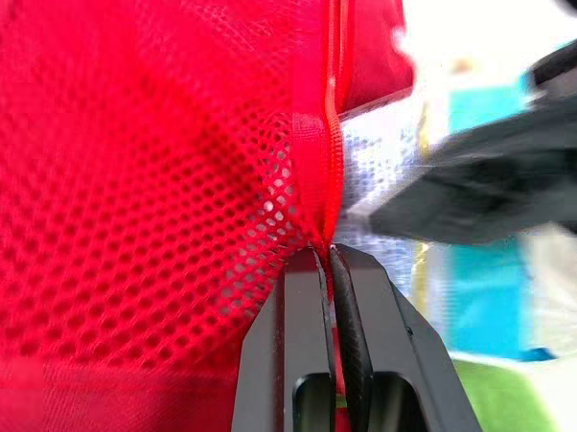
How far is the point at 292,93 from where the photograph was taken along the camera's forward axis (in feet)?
0.400

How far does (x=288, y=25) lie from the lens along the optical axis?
0.436 feet

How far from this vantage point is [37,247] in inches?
3.32

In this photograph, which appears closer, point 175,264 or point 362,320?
point 362,320

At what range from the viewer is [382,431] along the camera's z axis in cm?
6.2

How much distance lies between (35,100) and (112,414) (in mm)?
81

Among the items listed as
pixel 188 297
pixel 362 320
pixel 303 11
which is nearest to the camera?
pixel 362 320

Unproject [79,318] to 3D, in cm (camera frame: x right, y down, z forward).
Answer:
(-4.5, 2.2, 7.9)

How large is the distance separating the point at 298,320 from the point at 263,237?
0.042 meters

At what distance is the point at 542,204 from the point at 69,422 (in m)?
0.117

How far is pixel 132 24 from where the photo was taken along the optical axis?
11.5cm

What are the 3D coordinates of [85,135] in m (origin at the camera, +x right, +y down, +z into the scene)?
(-0.055, -0.022, 0.101)

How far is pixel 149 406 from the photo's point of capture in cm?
7.8

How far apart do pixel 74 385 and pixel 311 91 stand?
101 mm

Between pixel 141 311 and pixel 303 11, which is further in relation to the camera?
pixel 303 11

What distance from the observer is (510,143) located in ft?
0.283

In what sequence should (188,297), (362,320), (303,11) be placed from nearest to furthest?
(362,320), (188,297), (303,11)

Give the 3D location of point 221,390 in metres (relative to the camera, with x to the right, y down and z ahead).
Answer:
(-0.015, 0.040, 0.085)

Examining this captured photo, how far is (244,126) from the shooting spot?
11.4 centimetres

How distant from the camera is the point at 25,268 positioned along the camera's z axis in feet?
0.266

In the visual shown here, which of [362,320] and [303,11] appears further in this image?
[303,11]

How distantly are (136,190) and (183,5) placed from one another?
7.1 cm
